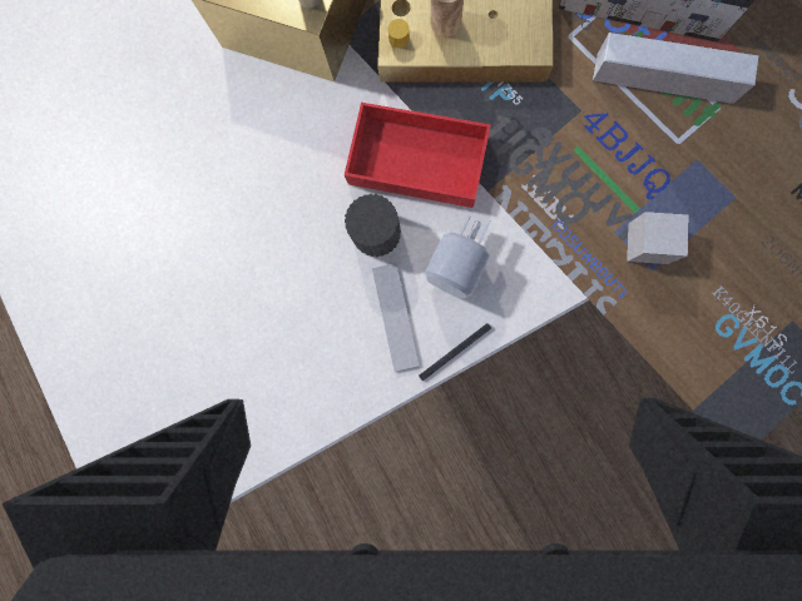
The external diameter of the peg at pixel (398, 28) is 0.014 meters.
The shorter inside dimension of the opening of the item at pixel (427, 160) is 0.047 meters.
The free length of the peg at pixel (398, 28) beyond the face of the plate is 0.010 meters.
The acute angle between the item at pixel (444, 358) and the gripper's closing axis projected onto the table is 37°.
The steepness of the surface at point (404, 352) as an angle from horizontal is 0°.
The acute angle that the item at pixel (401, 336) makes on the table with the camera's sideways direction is 78°.
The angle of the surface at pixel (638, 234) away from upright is 1°.
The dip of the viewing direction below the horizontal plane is 82°.
